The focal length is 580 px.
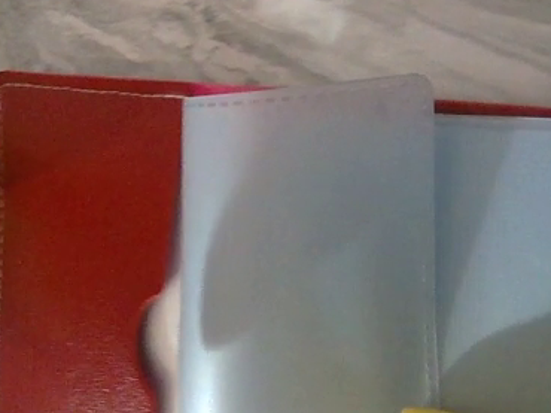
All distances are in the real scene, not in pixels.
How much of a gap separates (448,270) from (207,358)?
0.141 ft

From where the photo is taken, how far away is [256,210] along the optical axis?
3.76 inches

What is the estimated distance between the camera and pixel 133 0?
0.12 metres

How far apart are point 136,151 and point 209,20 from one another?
30 mm

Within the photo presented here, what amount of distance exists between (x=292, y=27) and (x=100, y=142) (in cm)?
4.9

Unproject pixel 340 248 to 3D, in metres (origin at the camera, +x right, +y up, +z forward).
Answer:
(0.010, -0.007, 0.093)

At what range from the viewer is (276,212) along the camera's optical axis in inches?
3.72

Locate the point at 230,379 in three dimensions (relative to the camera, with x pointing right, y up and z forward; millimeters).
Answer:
(-8, -30, 99)

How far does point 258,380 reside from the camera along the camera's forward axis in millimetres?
98

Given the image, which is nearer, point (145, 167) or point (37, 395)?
point (145, 167)

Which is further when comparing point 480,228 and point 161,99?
point 161,99

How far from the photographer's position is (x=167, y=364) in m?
0.12

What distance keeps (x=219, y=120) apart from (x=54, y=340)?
0.249 ft

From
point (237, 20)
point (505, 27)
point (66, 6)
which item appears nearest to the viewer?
point (505, 27)

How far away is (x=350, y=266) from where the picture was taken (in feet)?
0.30

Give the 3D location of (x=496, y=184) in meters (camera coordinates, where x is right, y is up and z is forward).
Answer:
(0.032, 0.003, 0.088)

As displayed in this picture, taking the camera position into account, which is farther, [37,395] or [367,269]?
[37,395]

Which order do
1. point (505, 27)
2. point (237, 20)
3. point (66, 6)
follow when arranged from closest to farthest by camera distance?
point (505, 27) → point (237, 20) → point (66, 6)

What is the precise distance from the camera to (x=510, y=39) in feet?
0.29

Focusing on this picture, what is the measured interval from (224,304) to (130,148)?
0.04 m

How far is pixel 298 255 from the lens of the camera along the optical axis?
0.309 feet

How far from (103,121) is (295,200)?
0.177 feet

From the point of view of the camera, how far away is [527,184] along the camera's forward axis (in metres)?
0.09
